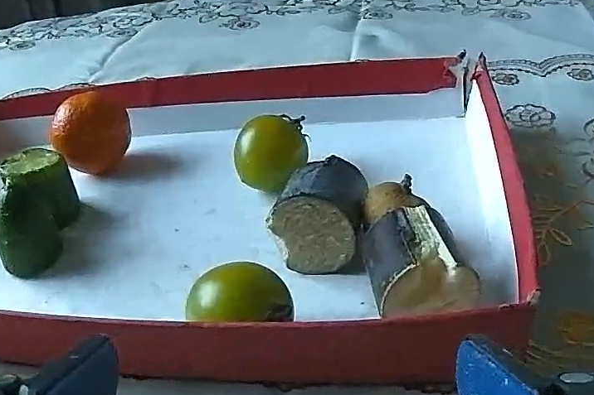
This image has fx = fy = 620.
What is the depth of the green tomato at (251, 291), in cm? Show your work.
Actual span ≈ 3.2 cm
Edge pixels: (189, 293), (289, 290)
Span in the image = √((289 − 189)² + (293 − 290)²) = 100 px
Depth = focal length × actual span ÷ span in the image = 620 × 3.2 ÷ 100 = 19.8 cm
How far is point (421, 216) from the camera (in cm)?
21.0
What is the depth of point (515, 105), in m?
0.348
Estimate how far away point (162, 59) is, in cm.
48.5
